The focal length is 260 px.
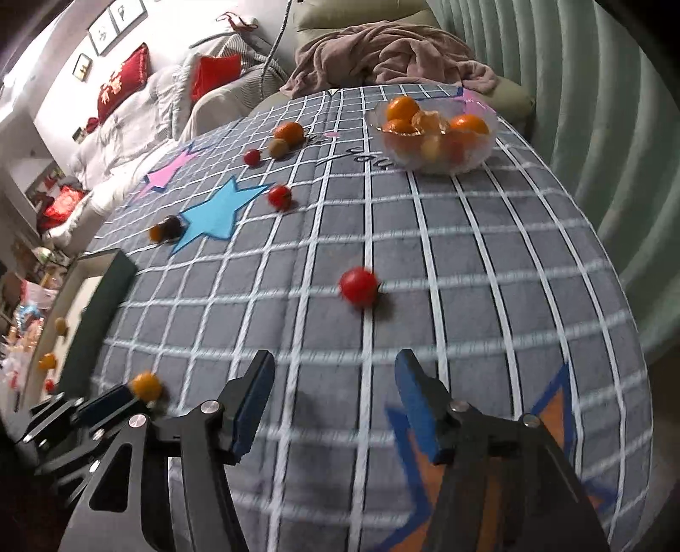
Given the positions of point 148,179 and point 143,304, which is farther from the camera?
point 148,179

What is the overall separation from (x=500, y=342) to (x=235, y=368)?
0.502 ft

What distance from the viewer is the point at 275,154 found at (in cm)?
28.5

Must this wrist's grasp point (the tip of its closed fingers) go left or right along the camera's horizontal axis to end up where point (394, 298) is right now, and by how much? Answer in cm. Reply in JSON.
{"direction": "right", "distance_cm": 3.4}

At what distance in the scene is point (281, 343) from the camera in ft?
0.487

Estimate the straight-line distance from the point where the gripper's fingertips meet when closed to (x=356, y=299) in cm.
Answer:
3.6

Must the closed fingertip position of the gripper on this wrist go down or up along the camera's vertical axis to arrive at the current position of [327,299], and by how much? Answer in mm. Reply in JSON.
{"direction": "up", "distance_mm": 31}

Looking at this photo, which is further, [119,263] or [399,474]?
[119,263]

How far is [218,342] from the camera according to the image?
0.159 meters

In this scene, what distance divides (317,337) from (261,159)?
269 millimetres

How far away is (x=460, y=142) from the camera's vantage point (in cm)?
16.5

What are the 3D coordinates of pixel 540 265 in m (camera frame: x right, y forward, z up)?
(0.138, 0.134, 0.017)

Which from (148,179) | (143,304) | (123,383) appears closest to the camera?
(123,383)

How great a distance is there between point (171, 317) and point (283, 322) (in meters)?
0.106

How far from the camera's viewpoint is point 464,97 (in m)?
0.315

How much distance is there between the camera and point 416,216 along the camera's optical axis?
0.182 metres

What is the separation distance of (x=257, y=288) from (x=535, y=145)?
93.1cm

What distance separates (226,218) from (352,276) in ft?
0.550

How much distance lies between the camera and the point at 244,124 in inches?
17.92

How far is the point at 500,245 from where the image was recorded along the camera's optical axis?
0.151 metres

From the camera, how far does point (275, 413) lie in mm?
125

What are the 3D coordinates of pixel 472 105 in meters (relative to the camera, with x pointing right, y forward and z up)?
(0.143, 0.189, 0.190)

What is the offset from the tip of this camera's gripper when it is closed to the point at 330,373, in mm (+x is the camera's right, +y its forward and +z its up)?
(-3, 4, -7)

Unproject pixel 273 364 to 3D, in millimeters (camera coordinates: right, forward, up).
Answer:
(-29, 122, -36)

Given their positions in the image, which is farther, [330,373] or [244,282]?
[244,282]

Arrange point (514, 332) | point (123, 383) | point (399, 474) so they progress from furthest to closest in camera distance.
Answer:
point (123, 383) > point (514, 332) > point (399, 474)

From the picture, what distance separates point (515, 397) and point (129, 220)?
546 mm
